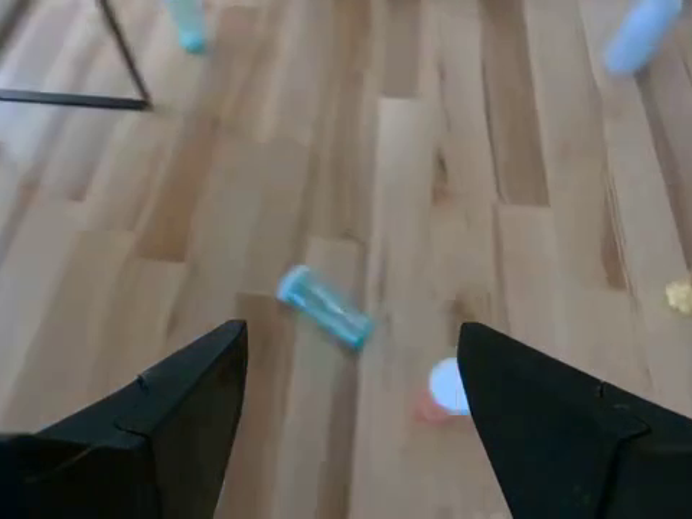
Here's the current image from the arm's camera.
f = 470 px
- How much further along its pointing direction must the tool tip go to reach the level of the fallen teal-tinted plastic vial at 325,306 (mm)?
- approximately 179 millimeters
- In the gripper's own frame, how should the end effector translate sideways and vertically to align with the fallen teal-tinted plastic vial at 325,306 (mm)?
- 8 millimeters to the left; 74 millimeters down
